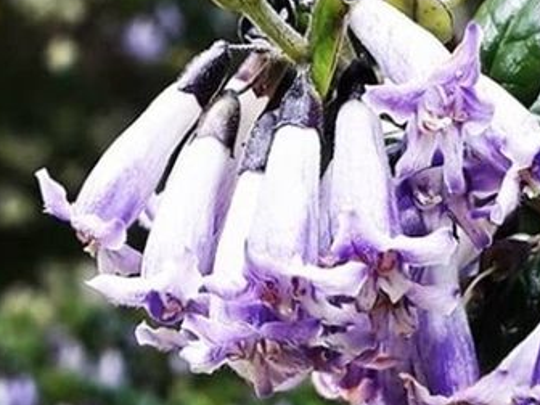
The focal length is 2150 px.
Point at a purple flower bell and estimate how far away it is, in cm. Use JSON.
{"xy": [184, 220], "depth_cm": 22.2}
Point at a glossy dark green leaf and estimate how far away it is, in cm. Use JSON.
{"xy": [527, 23], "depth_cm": 23.8}
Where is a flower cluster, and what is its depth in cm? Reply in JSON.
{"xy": [400, 331], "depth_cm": 22.4}
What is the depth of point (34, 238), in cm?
67.2
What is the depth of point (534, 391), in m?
0.230
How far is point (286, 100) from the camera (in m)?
0.223
